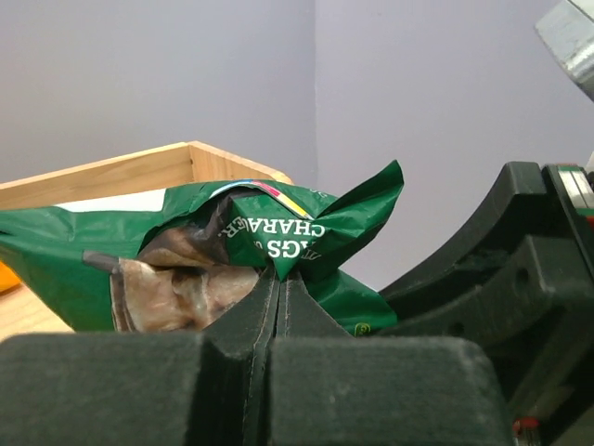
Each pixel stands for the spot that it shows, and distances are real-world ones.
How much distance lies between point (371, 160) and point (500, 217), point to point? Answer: 57.5 cm
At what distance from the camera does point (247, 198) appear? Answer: Roughly 13.5 cm from the viewpoint.
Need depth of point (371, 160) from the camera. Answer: I'd say 68.1 cm.
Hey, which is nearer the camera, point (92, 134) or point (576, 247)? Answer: Looks like point (576, 247).
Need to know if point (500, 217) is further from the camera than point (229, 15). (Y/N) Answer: N
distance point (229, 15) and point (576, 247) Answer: It's about 57.2 cm.
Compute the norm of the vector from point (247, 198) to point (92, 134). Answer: 42.0 cm or so.
